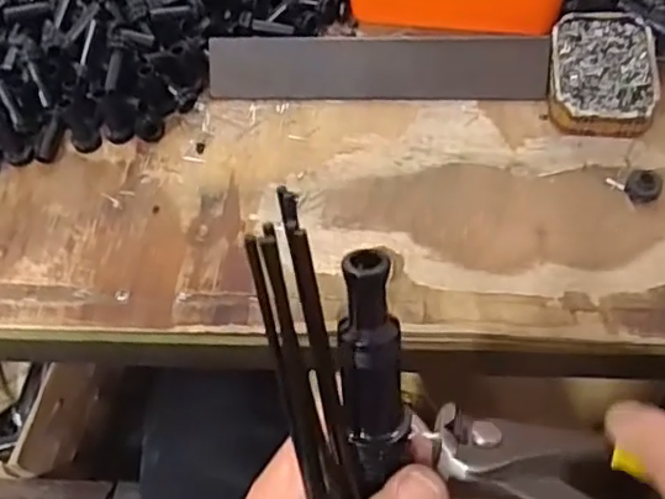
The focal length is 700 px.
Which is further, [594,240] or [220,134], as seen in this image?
[220,134]

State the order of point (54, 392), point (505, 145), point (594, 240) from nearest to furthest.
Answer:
1. point (594, 240)
2. point (505, 145)
3. point (54, 392)

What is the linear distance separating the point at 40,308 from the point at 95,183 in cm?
8.9

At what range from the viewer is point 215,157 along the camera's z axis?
445 mm

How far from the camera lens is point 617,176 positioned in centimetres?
41.2

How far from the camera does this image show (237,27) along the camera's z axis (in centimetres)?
47.2

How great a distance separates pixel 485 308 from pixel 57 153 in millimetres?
285

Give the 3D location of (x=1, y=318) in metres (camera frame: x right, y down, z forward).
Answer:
(-0.187, 0.039, 0.398)

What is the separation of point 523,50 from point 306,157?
0.155 metres

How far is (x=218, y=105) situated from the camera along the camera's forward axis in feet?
1.533

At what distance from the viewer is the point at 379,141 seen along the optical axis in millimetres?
440

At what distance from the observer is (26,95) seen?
0.455 m

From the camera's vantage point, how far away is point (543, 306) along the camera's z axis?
0.372 m

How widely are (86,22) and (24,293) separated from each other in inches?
7.16

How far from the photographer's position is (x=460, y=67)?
45.7cm

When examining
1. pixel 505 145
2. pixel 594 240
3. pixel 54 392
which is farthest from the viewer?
pixel 54 392

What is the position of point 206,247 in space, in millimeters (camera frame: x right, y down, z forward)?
(-73, -1, 410)

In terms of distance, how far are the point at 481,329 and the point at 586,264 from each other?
0.230 feet

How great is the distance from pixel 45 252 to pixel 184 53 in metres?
0.152

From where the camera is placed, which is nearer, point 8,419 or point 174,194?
point 174,194

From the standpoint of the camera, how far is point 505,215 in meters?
0.407

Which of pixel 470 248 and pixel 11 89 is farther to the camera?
pixel 11 89

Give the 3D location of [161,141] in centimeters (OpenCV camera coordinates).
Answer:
(-11.0, -6.9, 45.3)
